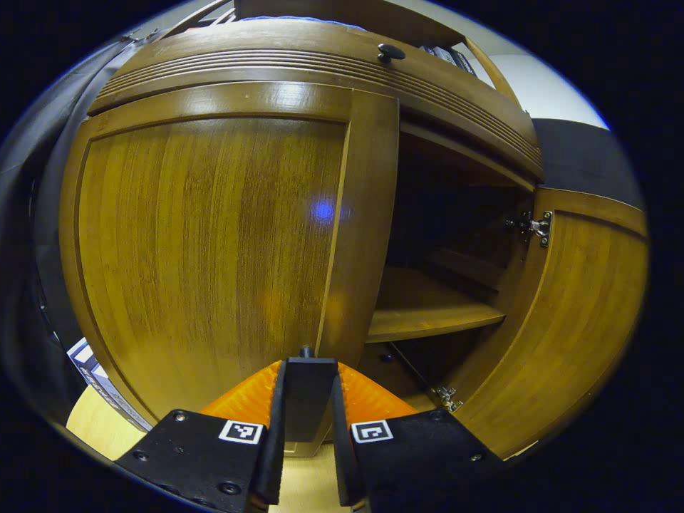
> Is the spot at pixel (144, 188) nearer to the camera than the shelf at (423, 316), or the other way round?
The spot at pixel (144, 188)
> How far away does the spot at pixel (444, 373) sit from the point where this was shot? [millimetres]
About 376 millimetres
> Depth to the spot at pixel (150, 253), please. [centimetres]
About 11 centimetres
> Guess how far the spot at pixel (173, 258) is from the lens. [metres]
About 0.12 metres
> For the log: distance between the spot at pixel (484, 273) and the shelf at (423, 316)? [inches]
About 6 inches
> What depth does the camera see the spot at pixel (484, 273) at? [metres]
About 0.32 metres
